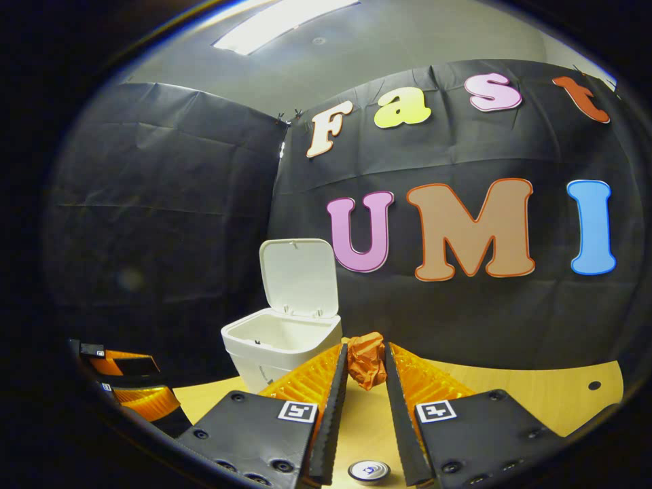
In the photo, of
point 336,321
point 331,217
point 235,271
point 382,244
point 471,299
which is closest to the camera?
point 336,321

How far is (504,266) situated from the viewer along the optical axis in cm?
42.8

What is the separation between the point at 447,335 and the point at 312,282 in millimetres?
446

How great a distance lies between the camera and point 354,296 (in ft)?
2.567

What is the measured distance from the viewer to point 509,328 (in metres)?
0.411

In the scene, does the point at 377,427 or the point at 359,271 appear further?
the point at 359,271

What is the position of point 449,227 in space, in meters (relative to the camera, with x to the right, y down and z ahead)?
(0.328, -0.059, 0.537)

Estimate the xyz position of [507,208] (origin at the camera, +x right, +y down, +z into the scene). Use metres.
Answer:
(0.443, -0.120, 0.418)

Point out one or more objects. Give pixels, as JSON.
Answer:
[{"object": "pop can", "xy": [369, 471]}]

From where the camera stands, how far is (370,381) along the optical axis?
11.7 centimetres

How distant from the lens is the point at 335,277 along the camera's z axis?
1.485 ft

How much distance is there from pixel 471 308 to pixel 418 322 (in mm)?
183

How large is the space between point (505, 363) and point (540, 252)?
38.4cm

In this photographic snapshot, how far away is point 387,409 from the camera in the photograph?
1.222 ft

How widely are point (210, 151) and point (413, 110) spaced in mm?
920

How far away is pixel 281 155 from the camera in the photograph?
1.181m

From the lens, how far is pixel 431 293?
58.3 cm

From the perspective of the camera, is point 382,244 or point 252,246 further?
point 252,246
